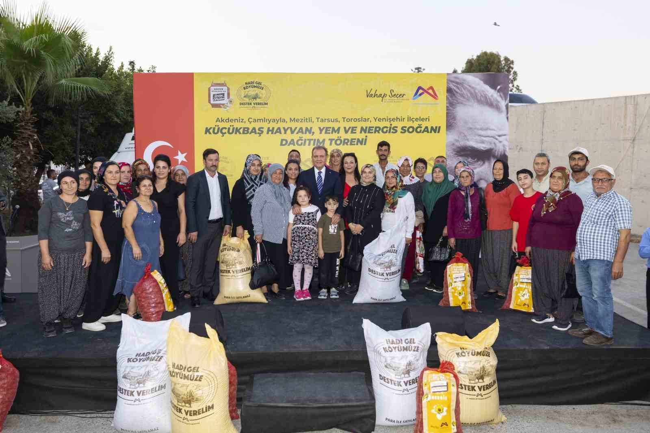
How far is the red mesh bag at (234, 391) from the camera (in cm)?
273.6
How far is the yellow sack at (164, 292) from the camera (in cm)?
344.3
